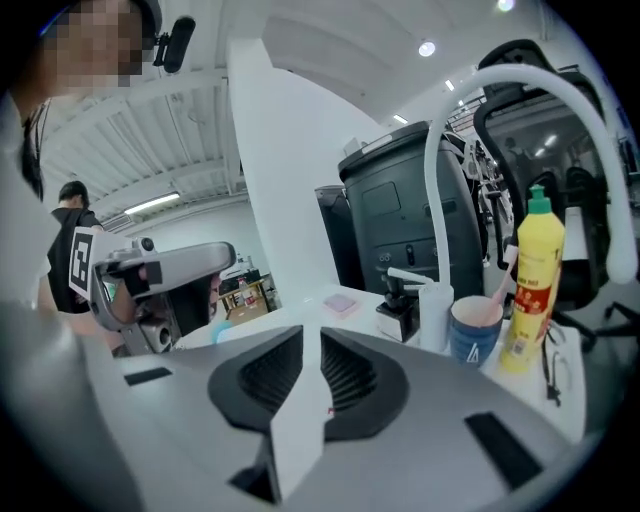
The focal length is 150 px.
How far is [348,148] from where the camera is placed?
169.2 centimetres

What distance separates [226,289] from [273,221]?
1264 millimetres

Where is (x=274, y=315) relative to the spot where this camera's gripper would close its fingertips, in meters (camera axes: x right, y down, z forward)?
(-0.142, 0.163, 0.394)

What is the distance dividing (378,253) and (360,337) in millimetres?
613

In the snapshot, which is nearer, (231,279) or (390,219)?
(390,219)

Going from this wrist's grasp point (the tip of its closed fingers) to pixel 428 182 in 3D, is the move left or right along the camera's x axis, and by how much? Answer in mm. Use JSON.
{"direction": "right", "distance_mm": 146}

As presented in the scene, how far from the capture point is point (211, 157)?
2049 mm

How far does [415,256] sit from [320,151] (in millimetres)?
1598

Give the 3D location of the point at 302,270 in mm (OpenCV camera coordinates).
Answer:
(-55, 63, 577)

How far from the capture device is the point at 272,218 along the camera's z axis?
1.745 feet

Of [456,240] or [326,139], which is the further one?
[326,139]

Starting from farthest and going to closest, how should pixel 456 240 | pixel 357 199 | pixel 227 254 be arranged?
pixel 357 199 > pixel 456 240 > pixel 227 254

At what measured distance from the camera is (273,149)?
52.3 cm

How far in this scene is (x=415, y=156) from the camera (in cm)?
43.1

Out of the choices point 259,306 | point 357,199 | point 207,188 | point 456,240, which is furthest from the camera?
point 207,188

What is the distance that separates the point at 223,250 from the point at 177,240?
156.63 inches

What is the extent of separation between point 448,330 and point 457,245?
39.7 cm

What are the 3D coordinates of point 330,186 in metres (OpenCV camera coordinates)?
(0.099, -0.487, 1.024)

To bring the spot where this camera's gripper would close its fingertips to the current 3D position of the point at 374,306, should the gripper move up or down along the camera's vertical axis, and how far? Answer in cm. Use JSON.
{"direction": "down", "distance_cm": 8.9}

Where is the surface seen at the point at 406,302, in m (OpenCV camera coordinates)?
(0.166, 0.089, 0.247)

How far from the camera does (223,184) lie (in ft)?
9.517

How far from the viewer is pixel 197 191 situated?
266.7cm

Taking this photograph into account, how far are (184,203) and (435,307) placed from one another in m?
4.362

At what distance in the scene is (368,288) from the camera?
725mm

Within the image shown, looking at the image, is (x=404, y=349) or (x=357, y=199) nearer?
(x=404, y=349)

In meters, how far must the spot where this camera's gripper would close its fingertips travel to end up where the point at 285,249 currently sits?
0.465

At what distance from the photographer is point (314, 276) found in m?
0.594
